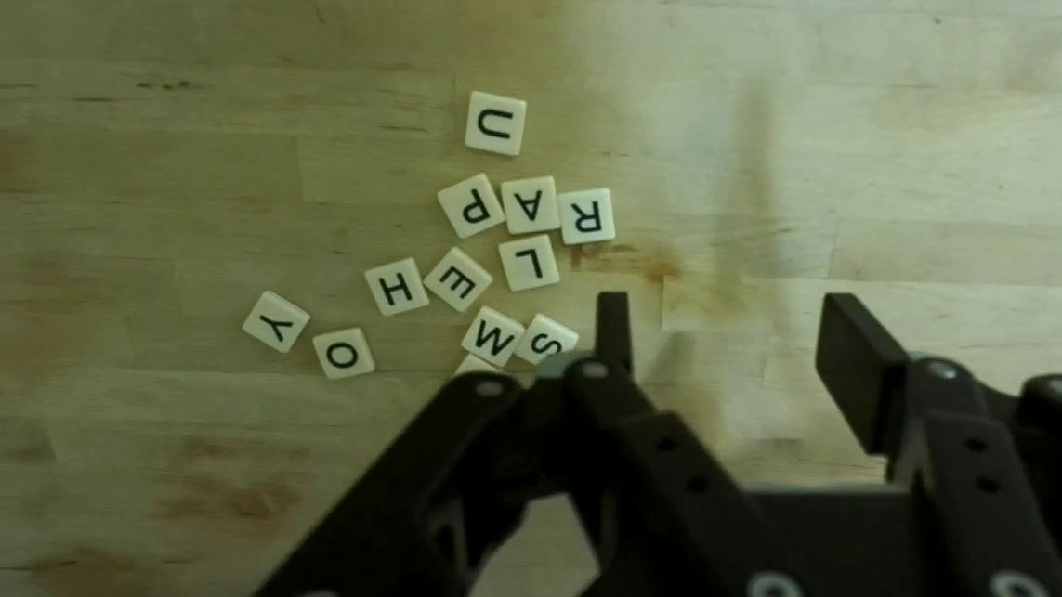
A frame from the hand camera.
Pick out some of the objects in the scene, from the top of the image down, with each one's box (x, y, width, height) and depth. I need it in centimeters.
- white letter tile: [465, 91, 62, 65]; 22.9 cm
- white letter tile: [438, 174, 67, 65]; 24.0 cm
- white letter tile: [501, 176, 59, 59]; 23.9 cm
- white letter tile: [557, 188, 59, 57]; 24.0 cm
- white letter tile: [498, 234, 62, 58]; 24.8 cm
- white letter tile: [424, 247, 68, 65]; 25.0 cm
- white letter tile: [365, 258, 64, 58]; 25.0 cm
- white letter tile: [243, 291, 67, 62]; 25.5 cm
- white letter tile: [463, 306, 62, 61]; 25.8 cm
- white letter tile: [516, 314, 63, 51]; 25.8 cm
- white letter tile: [312, 328, 63, 51]; 25.9 cm

